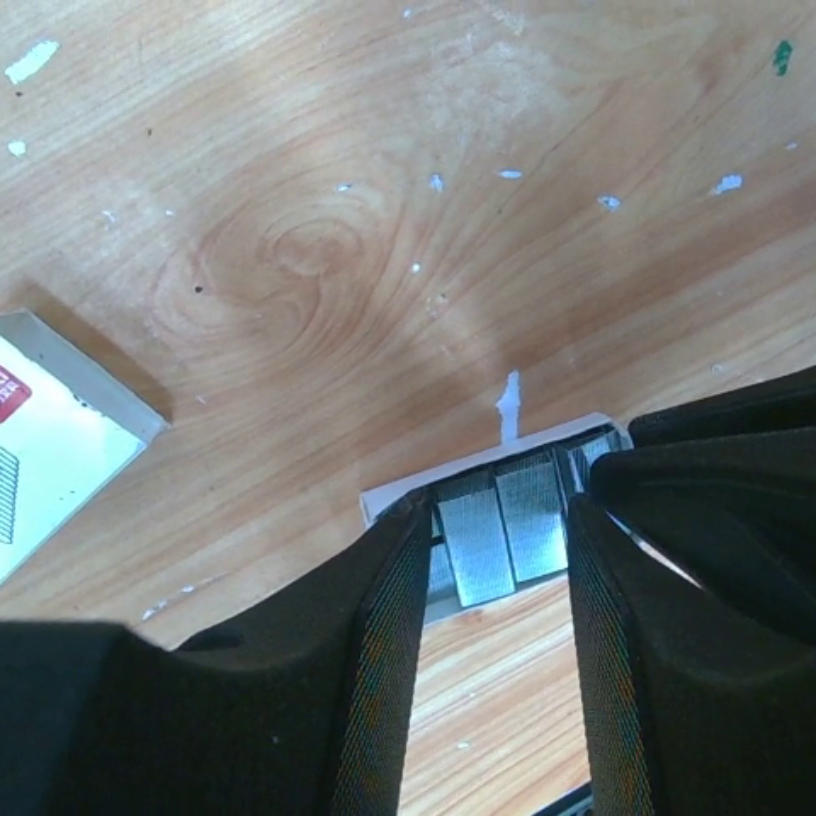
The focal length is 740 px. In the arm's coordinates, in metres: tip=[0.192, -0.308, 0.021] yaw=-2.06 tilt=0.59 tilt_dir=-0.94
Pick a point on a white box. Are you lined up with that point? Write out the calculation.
White box: at (12, 432)
Spot straight below the gripper: (495, 505)
Offset right in the image: about -0.081 m
Offset up in the image: about 0.025 m
Image right, in the arm's axes = (cos(yaw), sin(yaw)) = (cos(-2.06), sin(-2.06)) = (-0.470, -0.883)
Image up, in the arm's axes = (-sin(yaw), cos(yaw)) = (0.883, -0.470)
Move = offset right * image right + offset up * image up = -0.081 * (-0.470, -0.883) + 0.025 * (0.883, -0.470) = (0.060, 0.060) m
Target = tip + move = (0.192, -0.308) + (0.060, 0.060) = (0.252, -0.248) m
Length of the move = sqrt(0.060^2 + 0.060^2) = 0.085 m
Lined up (within 0.02 m)? 0.085 >= 0.02, so no
